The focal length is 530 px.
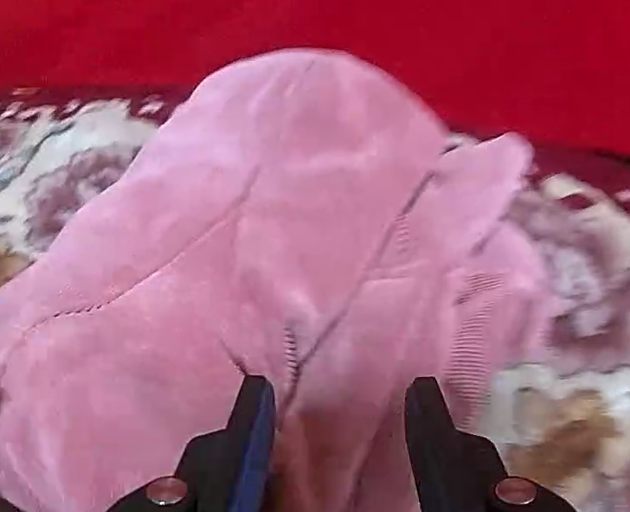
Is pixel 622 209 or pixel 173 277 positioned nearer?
pixel 173 277

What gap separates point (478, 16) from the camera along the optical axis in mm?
425

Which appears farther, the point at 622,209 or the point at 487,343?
the point at 622,209

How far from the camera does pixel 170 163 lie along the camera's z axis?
9.72 inches

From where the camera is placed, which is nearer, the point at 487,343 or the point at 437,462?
the point at 437,462

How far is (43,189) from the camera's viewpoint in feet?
1.192

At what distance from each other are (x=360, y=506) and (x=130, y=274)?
109mm

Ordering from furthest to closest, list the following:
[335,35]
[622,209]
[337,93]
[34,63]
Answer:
[34,63] > [335,35] > [622,209] > [337,93]

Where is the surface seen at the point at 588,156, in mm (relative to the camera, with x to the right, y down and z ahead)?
(225, -81, 391)

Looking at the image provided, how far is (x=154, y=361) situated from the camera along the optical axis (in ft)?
0.480

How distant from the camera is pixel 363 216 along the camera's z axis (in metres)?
0.193

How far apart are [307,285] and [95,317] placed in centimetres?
7.0

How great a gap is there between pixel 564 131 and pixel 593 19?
0.108 metres

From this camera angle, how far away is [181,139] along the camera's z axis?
0.268 meters

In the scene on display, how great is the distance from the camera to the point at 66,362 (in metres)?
0.139

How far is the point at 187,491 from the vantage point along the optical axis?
79 millimetres

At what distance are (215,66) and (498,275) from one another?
405 mm

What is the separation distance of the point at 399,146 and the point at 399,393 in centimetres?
10.5

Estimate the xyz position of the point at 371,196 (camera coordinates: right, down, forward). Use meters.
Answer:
(0.021, -0.022, 0.199)

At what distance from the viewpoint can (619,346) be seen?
0.798 ft

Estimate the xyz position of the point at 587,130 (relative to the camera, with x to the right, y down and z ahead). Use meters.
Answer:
(0.233, -0.108, 0.404)

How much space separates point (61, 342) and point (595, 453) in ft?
0.707

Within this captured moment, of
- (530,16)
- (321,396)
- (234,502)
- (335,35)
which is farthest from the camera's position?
(335,35)
